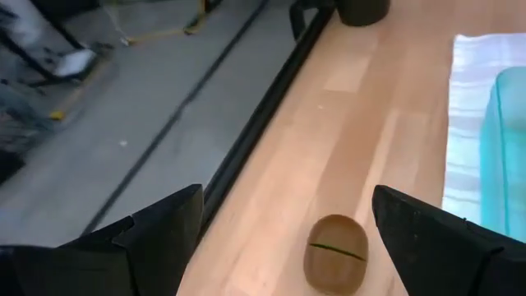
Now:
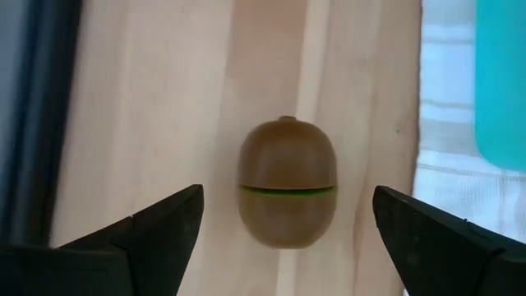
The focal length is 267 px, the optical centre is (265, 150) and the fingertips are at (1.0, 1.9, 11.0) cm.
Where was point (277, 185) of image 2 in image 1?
[329, 245]
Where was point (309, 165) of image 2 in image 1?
[349, 239]
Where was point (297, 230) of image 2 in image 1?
[337, 277]
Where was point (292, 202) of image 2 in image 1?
[336, 257]
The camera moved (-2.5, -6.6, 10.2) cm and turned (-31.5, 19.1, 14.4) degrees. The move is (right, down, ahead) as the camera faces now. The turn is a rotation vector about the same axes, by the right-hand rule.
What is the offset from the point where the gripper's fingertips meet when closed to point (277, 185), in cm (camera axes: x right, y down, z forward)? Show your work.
Same point in image 1: (329, 245)
Lens distortion: small
Without the rotation = (329, 245) rotated by (31.5, -19.1, -14.4) degrees = (239, 87)
Parallax in y = 87 - 185 = -98 px
Pixels from centre = 87 - 150 = -63 px
Depth = (focal length * move down - pixels from centre * move ahead) / parallax = (267 * (-6.6) - (-63) * 10.2) / (-98) = (-1762.2 - (-642.6)) / (-98) = -1119.6 / (-98) = 11.4 cm
Right of the camera = (x - centre x) * depth / focal length = (277 - 265) * 11.4 / 267 = 0.5 cm
Down from the camera = (y - centre y) * depth / focal length = (185 - 150) * 11.4 / 267 = 1.5 cm
Offset = (right, down, depth) - fingertips = (0.5, 1.5, 11.4) - (1.0, 1.9, 11.0) = (-0.5, -0.4, 0.4) cm
If I closed now, would that point be between the fingertips? maybe
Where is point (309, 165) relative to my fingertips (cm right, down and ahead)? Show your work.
Same point in image 1: (349, 239)
Lens distortion: small
Without the rotation = (349, 239) rotated by (31.5, -19.1, -14.4) degrees = (256, 76)
Parallax in y = 76 - 165 = -89 px
Pixels from centre = 76 - 150 = -74 px
Depth = (focal length * move down - pixels from centre * move ahead) / parallax = (267 * (-6.6) - (-74) * 10.2) / (-89) = (-1762.2 - (-754.8)) / (-89) = -1007.4 / (-89) = 11.3 cm
Right of the camera = (x - centre x) * depth / focal length = (309 - 265) * 11.3 / 267 = 1.9 cm
Down from the camera = (y - centre y) * depth / focal length = (165 - 150) * 11.3 / 267 = 0.6 cm
Offset = (right, down, depth) - fingertips = (1.9, 0.6, 11.3) - (1.0, 1.9, 11.0) = (0.9, -1.3, 0.3) cm
If I closed now, would that point be between the fingertips? maybe
